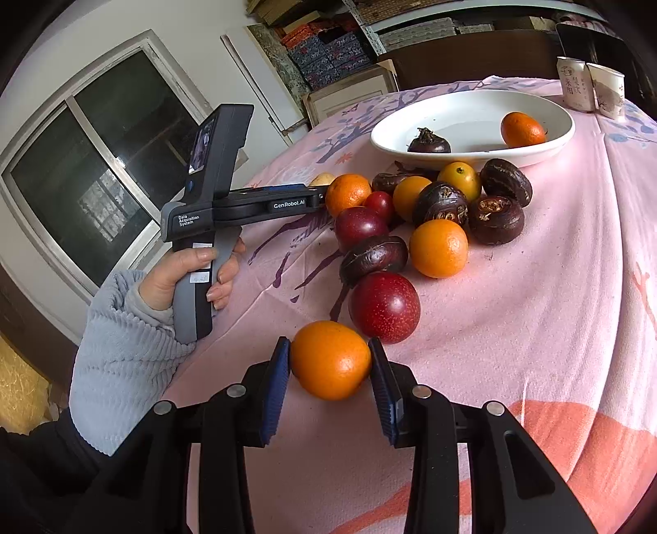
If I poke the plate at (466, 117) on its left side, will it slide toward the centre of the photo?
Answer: No.
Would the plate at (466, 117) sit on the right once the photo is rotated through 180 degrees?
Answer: No.
